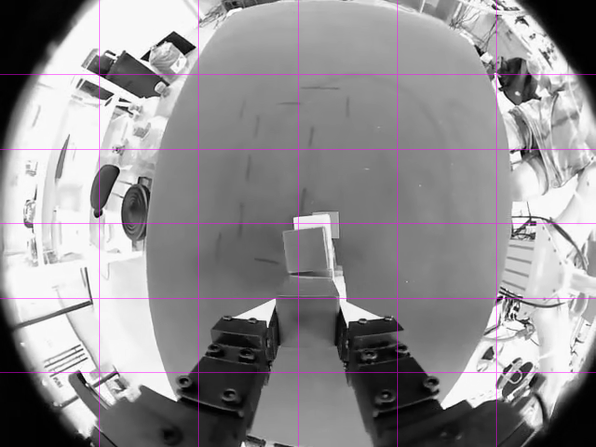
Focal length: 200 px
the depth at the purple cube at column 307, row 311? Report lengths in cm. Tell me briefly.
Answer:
Estimated at 9.5cm.
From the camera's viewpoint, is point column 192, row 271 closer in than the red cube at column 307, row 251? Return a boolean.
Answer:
False
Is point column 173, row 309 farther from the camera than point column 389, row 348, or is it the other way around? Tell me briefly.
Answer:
point column 173, row 309
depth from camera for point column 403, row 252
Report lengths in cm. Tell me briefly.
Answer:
It's about 23.9cm away.
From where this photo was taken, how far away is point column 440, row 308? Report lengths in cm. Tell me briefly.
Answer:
Point column 440, row 308 sits about 23.2cm away.
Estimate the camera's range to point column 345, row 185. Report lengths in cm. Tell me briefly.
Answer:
The camera is 24.7cm from point column 345, row 185.
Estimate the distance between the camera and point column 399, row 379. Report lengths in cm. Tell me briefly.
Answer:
Roughly 4.7cm from the viewpoint.
